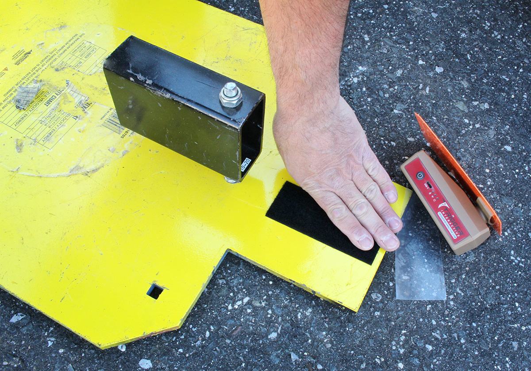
Is the beige plastic housing near (455,203) nearer to the camera than the black square steel tube near (184,108), or the other way round?
The black square steel tube
Depth to the black velcro strip near (313,221), please. In cm, please.
Approximately 57.1 cm
Now find how far the spot at (240,100) is from the black velcro strip near (313,221). In cm, please.
Approximately 16.0 cm
How long would a straight line from the spot at (252,152) to the black square steel tube near (184,108) be in cm?
Approximately 10.4 cm
Please determine how far apart the orange plastic tool near (460,175) and the spot at (278,291) are. In cm, please.
Approximately 22.9 cm
